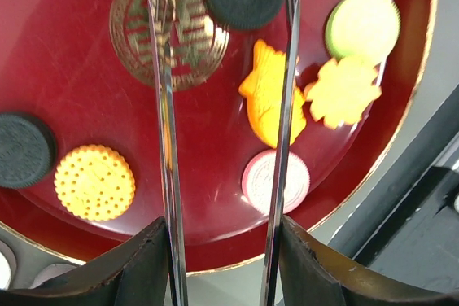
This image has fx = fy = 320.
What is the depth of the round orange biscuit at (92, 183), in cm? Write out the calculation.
True size ≈ 4.8 cm
Edge pixels: (54, 183), (134, 183)
Apparent size = 134 - 54 = 80 px
Distance from the camera = focal length * true size / apparent size = 320 * 4.8 / 80 = 19.2 cm
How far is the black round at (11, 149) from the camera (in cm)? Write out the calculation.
True size ≈ 4.4 cm
Edge pixels: (11, 113), (11, 188)
Apparent size = 188 - 113 = 75 px
Distance from the camera = focal length * true size / apparent size = 320 * 4.4 / 75 = 18.8 cm
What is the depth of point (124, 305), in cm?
8.3
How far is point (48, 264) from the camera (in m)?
0.219
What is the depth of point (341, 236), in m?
0.256
